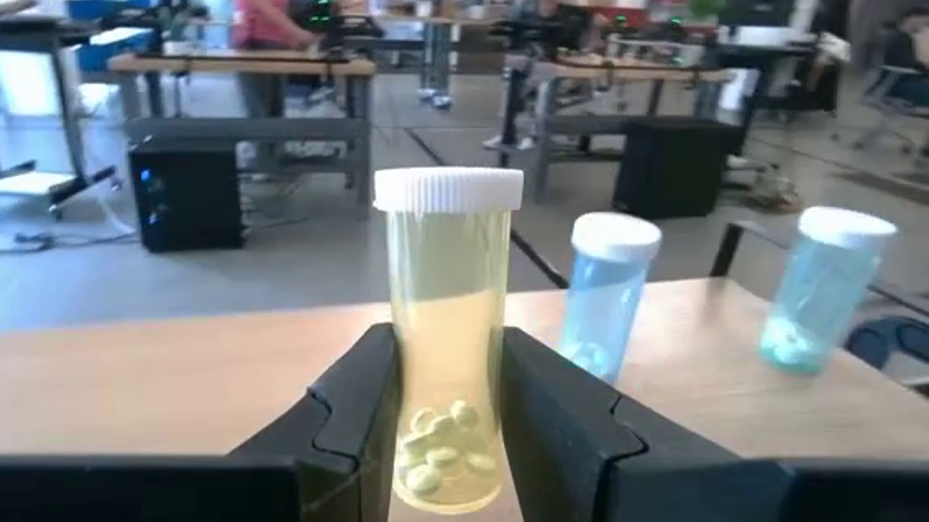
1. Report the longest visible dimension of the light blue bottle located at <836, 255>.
That's around 0.064 m.
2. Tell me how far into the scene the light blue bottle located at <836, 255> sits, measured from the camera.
Depth: 0.189 m.
